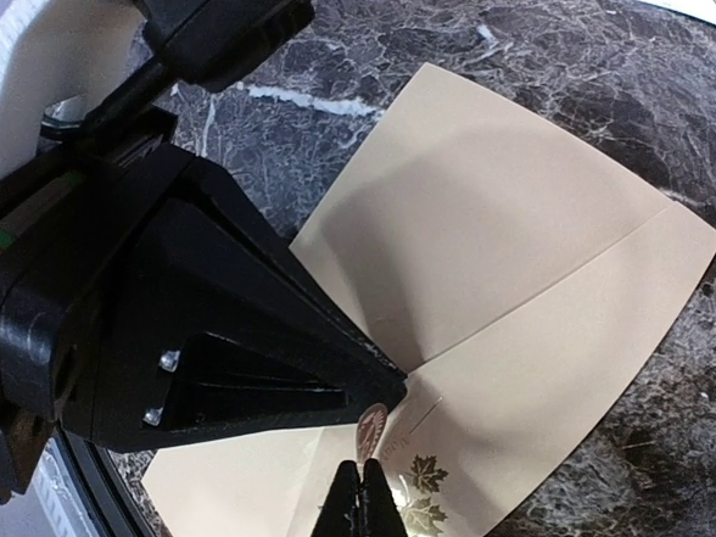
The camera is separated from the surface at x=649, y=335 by 9.0 centimeters.
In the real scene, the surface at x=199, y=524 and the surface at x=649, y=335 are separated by 17.8 centimeters, point to point.
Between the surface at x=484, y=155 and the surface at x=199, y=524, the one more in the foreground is the surface at x=484, y=155.
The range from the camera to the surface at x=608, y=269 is 9.8 centimeters.
